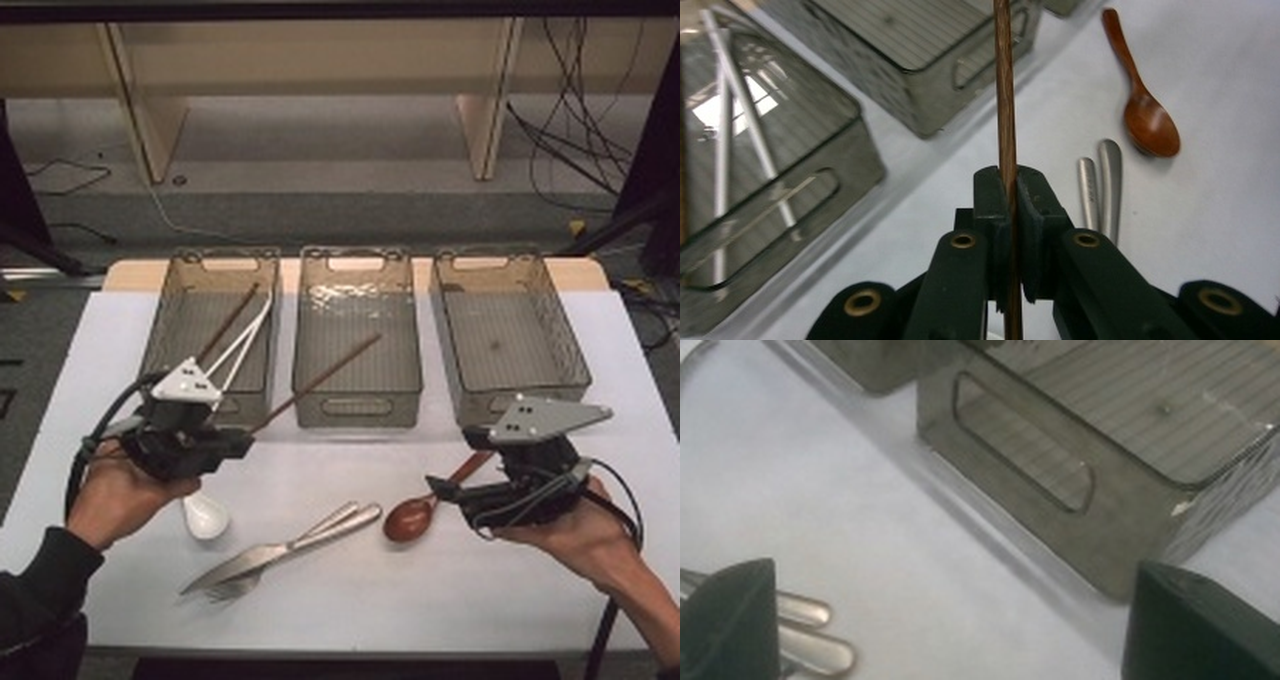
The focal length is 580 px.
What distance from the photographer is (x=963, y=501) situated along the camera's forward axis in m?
0.30

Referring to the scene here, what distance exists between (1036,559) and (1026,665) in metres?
0.06

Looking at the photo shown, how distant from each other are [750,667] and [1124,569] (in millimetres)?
192

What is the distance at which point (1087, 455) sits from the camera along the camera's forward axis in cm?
23.1

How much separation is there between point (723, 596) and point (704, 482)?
0.24 m

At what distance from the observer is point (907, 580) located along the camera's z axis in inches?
10.34

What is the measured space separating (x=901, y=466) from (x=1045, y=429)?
0.10 metres

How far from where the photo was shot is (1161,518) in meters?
0.22

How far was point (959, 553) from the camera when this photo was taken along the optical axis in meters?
0.28

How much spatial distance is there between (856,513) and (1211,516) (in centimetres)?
16.1

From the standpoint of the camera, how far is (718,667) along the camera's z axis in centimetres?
6.8

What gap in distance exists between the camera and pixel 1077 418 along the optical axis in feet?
0.75

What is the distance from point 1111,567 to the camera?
25.4cm

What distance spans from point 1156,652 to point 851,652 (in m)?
0.16

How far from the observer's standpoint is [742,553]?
0.26 m

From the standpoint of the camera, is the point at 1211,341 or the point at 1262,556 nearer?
the point at 1262,556

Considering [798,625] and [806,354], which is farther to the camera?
[806,354]

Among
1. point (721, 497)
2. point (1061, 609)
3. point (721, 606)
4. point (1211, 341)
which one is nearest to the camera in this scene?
point (721, 606)

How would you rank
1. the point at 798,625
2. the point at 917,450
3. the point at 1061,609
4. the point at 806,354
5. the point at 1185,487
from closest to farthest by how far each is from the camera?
the point at 1185,487, the point at 798,625, the point at 1061,609, the point at 917,450, the point at 806,354

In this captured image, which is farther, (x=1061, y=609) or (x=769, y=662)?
(x=1061, y=609)

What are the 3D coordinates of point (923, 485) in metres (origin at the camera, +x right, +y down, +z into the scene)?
(-0.031, -0.013, 0.304)

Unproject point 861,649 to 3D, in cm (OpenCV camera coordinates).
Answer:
(-5.0, 5.9, 23.6)

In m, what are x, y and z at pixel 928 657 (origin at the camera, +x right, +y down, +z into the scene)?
(-0.022, 0.062, 0.238)
